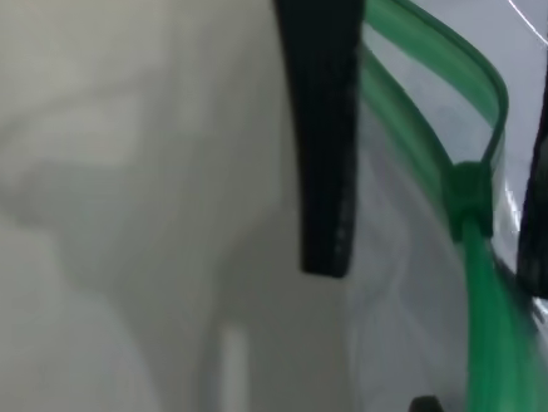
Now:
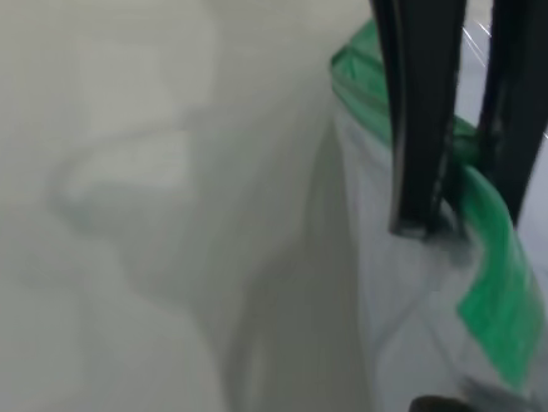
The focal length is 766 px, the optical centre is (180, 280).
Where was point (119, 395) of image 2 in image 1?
[41, 401]
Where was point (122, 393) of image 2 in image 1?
[44, 400]
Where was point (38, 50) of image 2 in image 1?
out of view
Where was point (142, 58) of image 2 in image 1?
[47, 5]
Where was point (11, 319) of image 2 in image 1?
out of view
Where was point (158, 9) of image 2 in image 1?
out of view
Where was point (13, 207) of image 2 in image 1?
out of view
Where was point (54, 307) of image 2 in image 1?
out of view
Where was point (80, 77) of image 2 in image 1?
out of view
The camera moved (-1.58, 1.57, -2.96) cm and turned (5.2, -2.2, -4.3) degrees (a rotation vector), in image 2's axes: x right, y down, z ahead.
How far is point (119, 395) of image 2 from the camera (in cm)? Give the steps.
In image 1: (41, 401)
Lens distortion: small
Corrected for the turn = (41, 401) rotated by (-5.2, 2.2, 4.3) degrees = (58, 463)
Shift in y = 463 − 395 = 68 px
Pixels from centre = 463 − 280 = 183 px
Depth = (focal length × move down − pixels from centre × move ahead) ÷ shift = (766 × 1.57 − 183 × (-2.96)) ÷ 68 = (1202.62 − (-541.68)) ÷ 68 = 1744.3 ÷ 68 = 25.7 cm
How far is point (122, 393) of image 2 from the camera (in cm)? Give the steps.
In image 1: (44, 400)
Lens distortion: small
Corrected for the turn = (44, 400) rotated by (-5.2, 2.2, 4.3) degrees = (61, 462)
Shift in y = 462 − 393 = 69 px
Pixels from centre = 462 − 280 = 182 px
Depth = (focal length × move down − pixels from centre × move ahead) ÷ shift = (766 × 1.57 − 182 × (-2.96)) ÷ 69 = (1202.62 − (-538.72)) ÷ 69 = 1741.34 ÷ 69 = 25.2 cm
